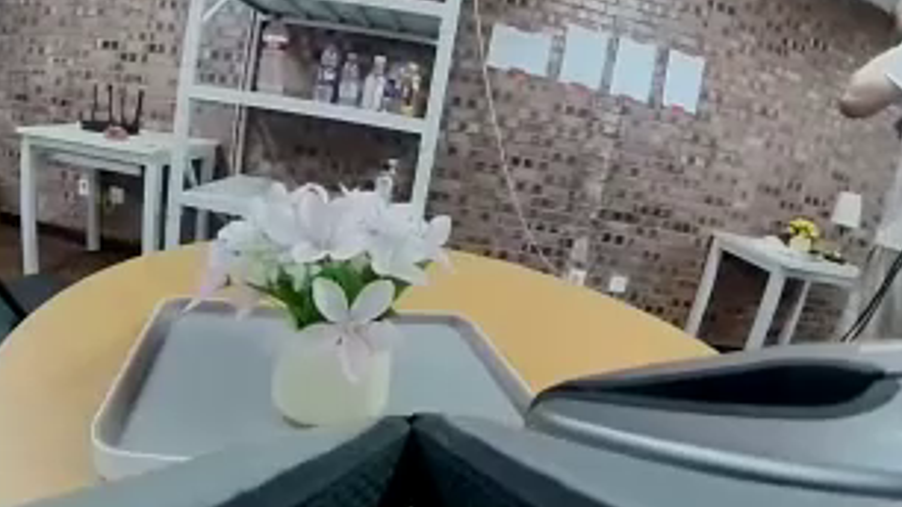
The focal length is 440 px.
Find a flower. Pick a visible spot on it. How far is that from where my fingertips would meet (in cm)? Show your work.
Where the fingertips would meet: at (443, 413), depth ≈ 11.0 cm
Flower: at (358, 334), depth ≈ 30.6 cm
Ahead = object depth − fingertip depth = 30.6 − 11.0 = 19.6 cm
Right of the fingertips ≈ -4.7 cm
Down from the fingertips ≈ 3.5 cm
Straight-line distance = √(ahead² + right² + down²) = √(19.6² + (-4.7)² + 3.5²) = 20.5 cm
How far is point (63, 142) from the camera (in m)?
1.655
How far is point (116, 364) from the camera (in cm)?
39.1
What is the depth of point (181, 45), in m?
2.204
